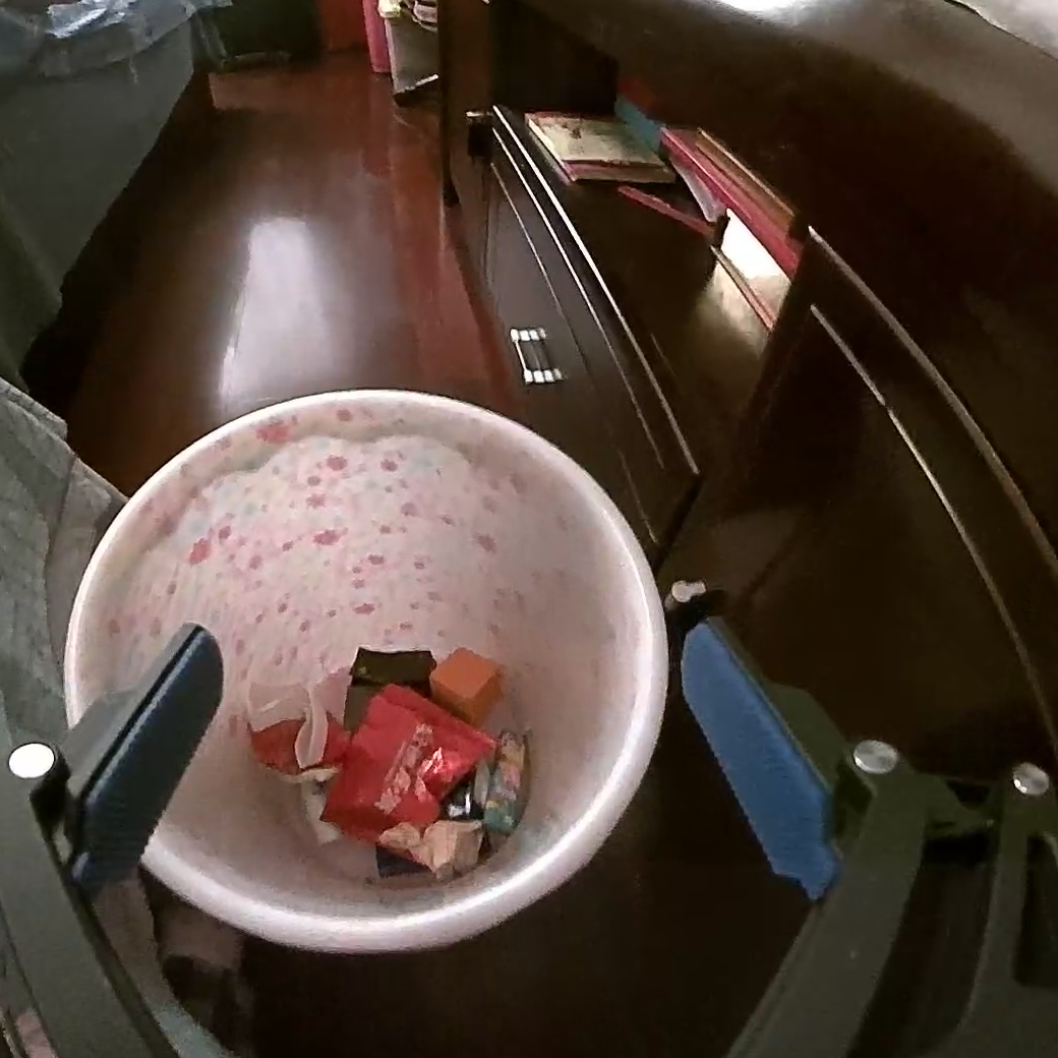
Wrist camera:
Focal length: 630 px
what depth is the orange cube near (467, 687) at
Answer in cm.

39.7 cm, roughly.

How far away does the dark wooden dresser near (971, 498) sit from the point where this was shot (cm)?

The camera is 13.4 cm from the dark wooden dresser near (971, 498).

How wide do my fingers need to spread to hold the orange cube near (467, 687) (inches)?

About 1.9 in across.

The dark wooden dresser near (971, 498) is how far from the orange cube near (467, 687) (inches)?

Estimated: 13.0 in.

